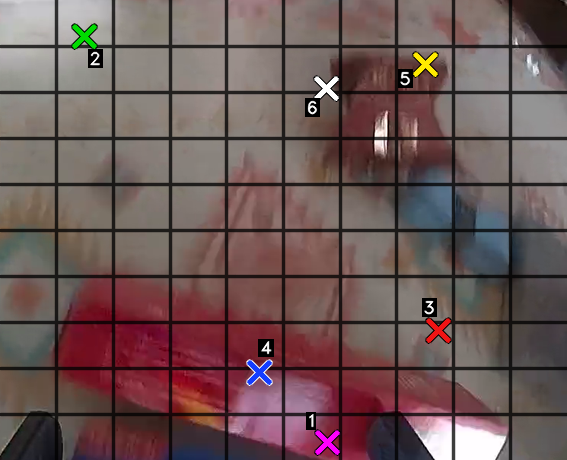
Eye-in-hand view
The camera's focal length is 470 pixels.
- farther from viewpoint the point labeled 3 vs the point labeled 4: the point labeled 3
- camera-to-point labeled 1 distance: 11.3 centimetres
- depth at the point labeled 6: 24.9 centimetres
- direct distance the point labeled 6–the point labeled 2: 13.2 centimetres
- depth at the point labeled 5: 21.9 centimetres
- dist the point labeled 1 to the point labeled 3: 9.7 centimetres
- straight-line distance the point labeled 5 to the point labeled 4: 17.9 centimetres
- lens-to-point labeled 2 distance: 21.5 centimetres
